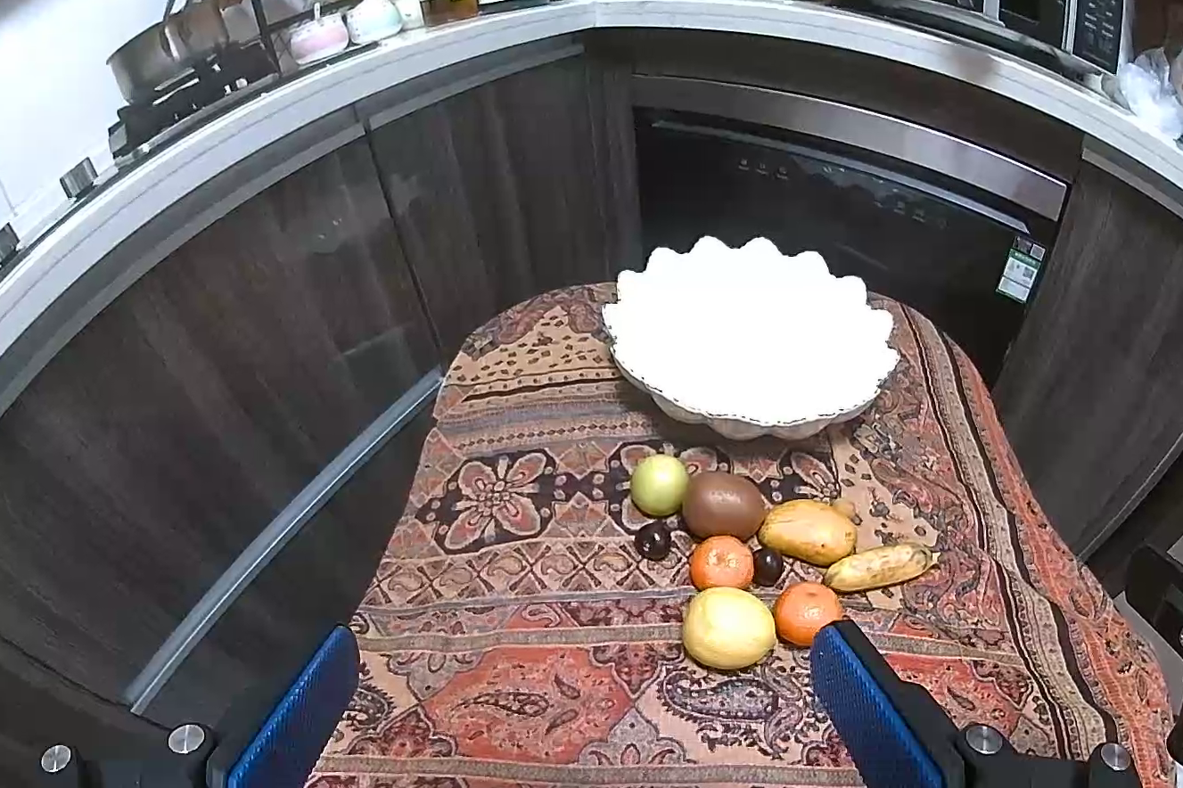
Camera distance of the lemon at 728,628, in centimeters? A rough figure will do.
33 cm
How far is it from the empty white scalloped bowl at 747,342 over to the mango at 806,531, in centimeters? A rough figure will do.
25 cm
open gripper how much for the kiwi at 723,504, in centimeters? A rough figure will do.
5 cm
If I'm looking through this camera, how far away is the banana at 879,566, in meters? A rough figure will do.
0.36 m
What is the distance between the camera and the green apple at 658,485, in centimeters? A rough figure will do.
42 cm
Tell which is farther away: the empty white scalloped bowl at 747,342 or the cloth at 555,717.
The empty white scalloped bowl
